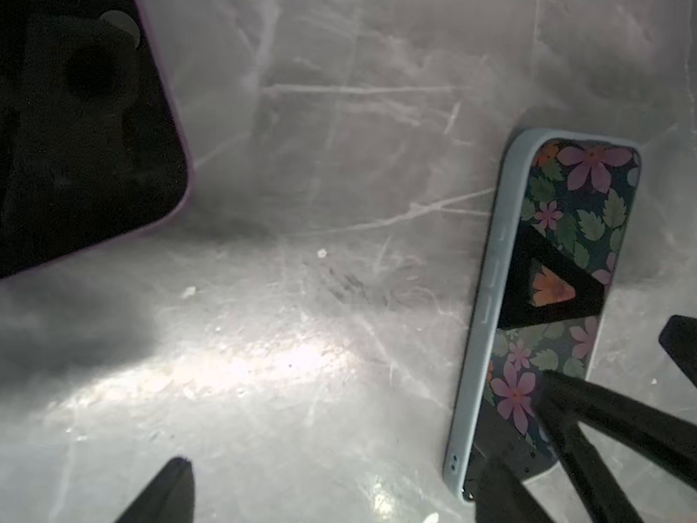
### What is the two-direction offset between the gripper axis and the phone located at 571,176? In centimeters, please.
right 9, up 3

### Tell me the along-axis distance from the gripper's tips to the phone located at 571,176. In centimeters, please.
10

